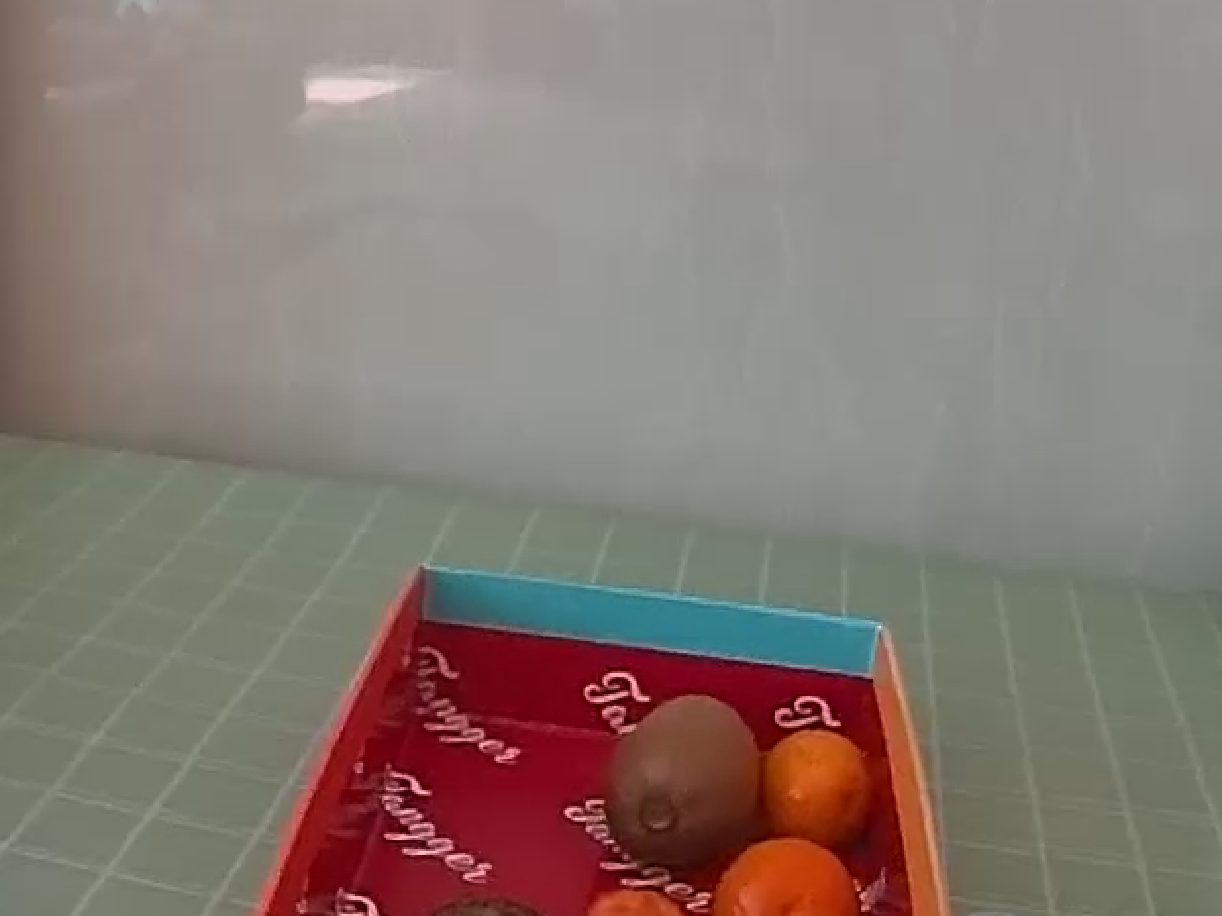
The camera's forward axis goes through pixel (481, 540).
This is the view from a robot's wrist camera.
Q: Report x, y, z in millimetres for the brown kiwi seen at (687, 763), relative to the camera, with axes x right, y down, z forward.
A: [65, 55, 424]
